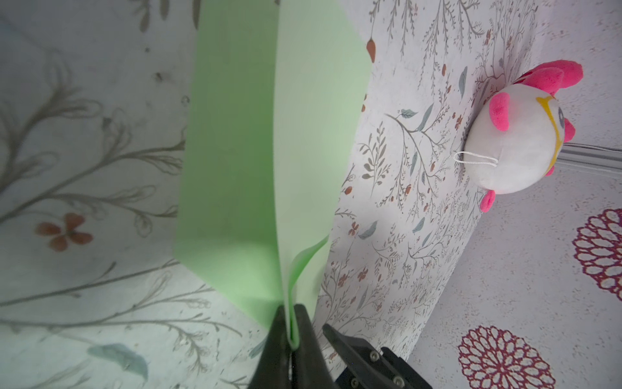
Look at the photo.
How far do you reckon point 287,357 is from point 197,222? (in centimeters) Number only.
5.9
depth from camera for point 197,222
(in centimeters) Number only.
9.4
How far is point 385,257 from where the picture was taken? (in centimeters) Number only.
24.6
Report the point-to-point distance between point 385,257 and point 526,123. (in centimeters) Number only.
19.9
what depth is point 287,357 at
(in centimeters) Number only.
6.7
